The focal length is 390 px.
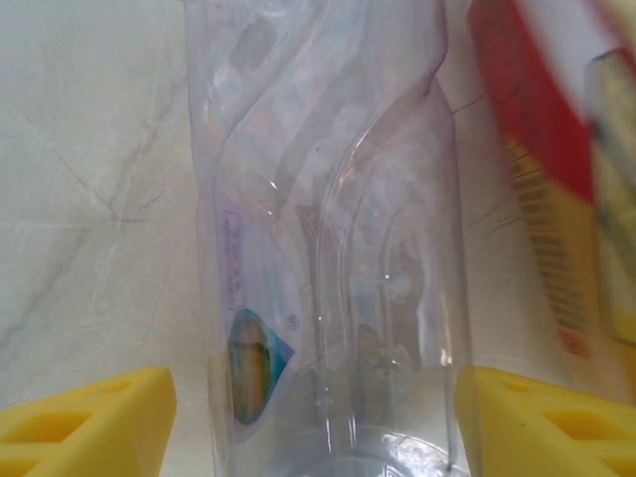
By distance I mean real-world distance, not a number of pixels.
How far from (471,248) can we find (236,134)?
0.251 feet

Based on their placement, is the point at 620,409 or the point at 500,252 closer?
the point at 620,409

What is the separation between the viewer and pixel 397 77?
4.53 inches

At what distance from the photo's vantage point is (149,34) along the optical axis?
0.115 m

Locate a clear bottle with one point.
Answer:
[328,249]

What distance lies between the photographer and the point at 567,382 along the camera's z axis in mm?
112

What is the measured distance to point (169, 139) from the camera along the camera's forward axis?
4.49 inches

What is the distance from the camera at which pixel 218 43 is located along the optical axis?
11.5cm

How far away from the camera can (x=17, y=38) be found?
11.5cm

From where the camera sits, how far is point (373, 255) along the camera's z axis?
0.113 metres

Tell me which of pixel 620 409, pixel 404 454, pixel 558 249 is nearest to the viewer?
pixel 620 409

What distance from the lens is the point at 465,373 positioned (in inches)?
4.17

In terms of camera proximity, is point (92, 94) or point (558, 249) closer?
point (558, 249)

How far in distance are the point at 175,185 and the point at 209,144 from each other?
1.5cm

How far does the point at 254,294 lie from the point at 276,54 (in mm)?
71

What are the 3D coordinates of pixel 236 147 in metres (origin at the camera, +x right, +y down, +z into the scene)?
(-0.022, -0.027, 0.114)

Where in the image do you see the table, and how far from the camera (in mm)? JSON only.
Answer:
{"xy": [90, 199], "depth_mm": 113}

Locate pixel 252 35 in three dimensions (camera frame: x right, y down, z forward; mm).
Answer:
(-18, -61, 115)

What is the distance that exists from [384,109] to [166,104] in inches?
2.52
